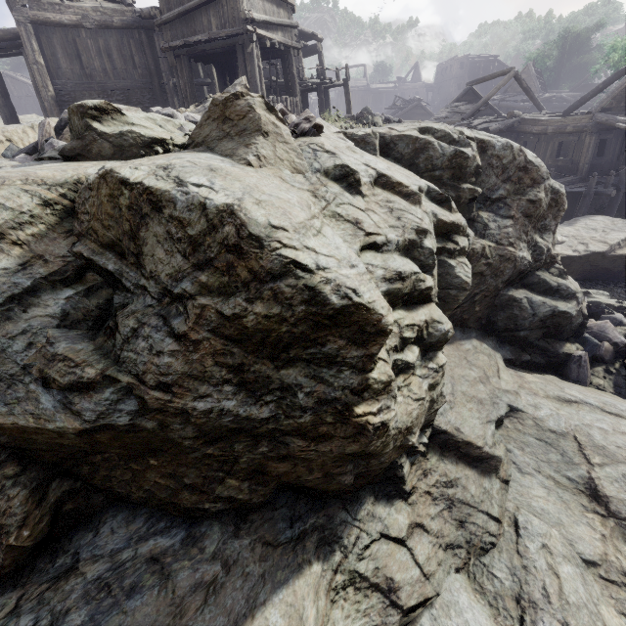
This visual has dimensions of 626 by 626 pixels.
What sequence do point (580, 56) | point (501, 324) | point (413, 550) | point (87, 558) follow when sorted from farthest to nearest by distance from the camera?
point (580, 56) → point (501, 324) → point (413, 550) → point (87, 558)

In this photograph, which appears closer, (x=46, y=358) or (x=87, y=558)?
(x=46, y=358)

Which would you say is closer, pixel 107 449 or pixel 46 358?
pixel 46 358

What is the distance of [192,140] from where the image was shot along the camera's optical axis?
3850 millimetres

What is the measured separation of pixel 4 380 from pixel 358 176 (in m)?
4.04

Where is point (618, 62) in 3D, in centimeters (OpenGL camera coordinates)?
(2536, 2082, -2597)

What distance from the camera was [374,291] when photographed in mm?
2760

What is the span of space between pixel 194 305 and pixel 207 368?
1.73 feet

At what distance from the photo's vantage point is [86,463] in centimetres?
321

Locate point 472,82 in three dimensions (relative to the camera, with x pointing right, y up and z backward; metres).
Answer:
(14.07, 20.27, -27.55)

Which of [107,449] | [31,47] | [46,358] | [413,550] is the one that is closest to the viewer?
[46,358]

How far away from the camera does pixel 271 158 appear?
3.48 m

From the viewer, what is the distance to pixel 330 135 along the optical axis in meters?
5.10

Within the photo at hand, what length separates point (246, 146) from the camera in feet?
11.3

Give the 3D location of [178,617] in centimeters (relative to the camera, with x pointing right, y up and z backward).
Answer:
(-124, -282, -289)

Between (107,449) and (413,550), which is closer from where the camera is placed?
(107,449)

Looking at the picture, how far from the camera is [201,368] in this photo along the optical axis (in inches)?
102

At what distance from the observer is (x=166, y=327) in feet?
8.64

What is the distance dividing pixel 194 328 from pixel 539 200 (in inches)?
322

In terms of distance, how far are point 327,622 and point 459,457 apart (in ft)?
9.85

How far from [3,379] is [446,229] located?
18.8 feet

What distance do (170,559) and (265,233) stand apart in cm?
343

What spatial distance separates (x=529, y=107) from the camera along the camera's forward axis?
117 feet
